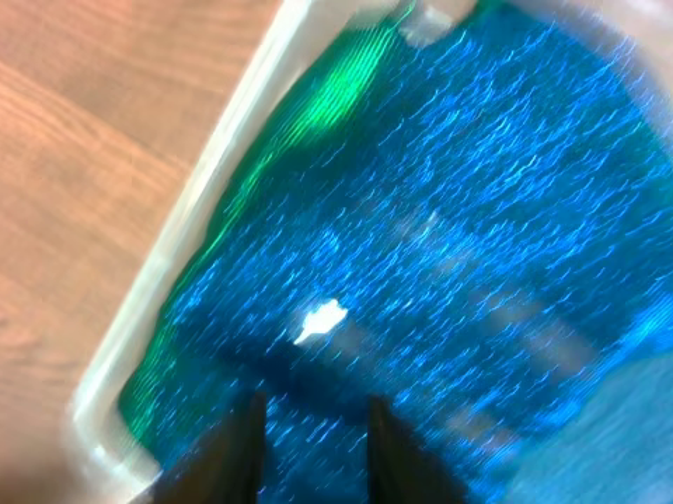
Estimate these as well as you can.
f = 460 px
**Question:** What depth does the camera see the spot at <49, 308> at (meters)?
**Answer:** About 0.318 m

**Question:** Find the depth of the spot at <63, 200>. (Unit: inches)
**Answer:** About 12.2 in

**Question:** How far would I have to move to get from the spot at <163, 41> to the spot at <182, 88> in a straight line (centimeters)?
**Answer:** About 3.4 cm

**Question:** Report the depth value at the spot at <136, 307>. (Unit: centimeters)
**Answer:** About 31.2 cm

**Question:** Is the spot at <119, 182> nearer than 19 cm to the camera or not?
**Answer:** No

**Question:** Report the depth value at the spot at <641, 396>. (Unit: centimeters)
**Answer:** About 22.0 cm

